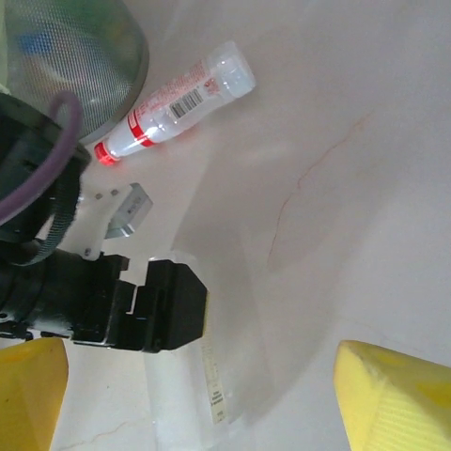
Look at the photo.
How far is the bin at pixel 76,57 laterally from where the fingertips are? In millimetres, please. 128 mm left
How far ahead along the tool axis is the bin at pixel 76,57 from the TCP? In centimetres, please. 34.8 cm
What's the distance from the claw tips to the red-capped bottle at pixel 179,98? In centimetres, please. 33.5 cm
